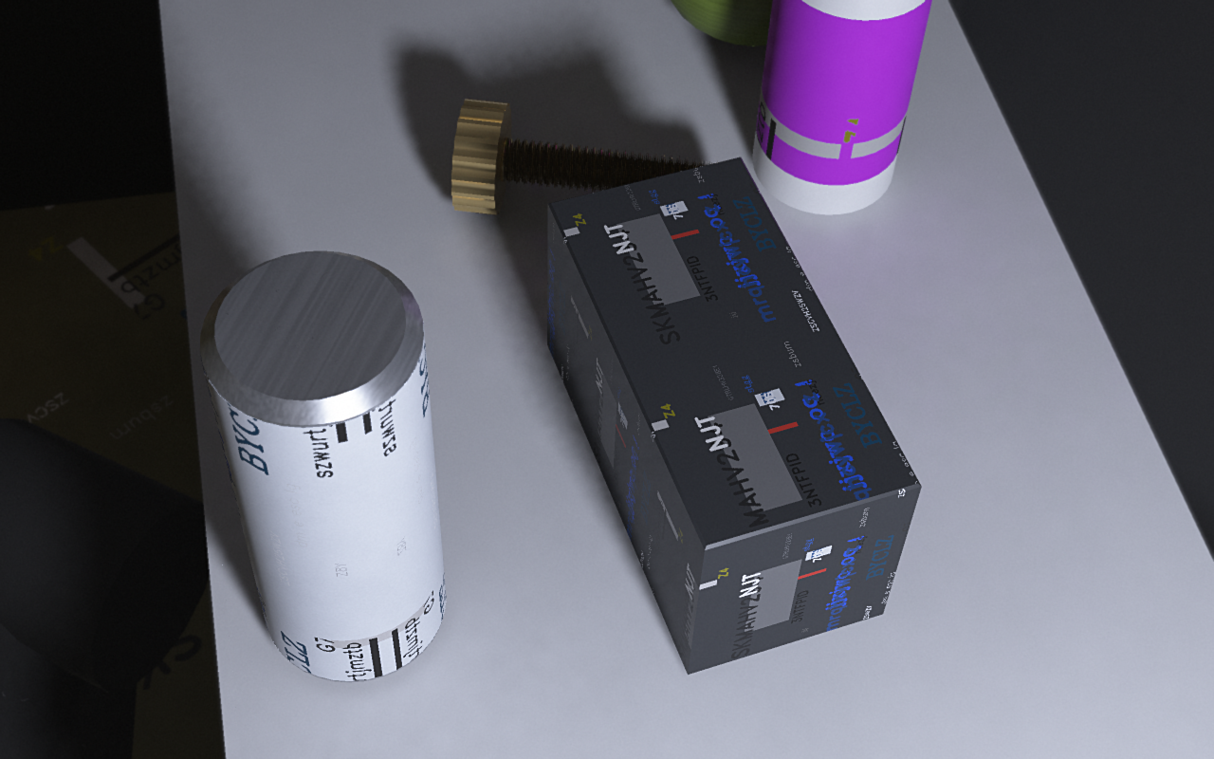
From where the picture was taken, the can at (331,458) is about 42.7 cm away.
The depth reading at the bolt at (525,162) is 61.5 cm.
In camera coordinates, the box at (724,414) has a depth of 49.5 cm.
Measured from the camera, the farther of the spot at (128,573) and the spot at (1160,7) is the spot at (1160,7).
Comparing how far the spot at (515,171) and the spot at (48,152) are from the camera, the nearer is the spot at (515,171).
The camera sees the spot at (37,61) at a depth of 109.9 cm.
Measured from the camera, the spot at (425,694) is 51.8 cm away.
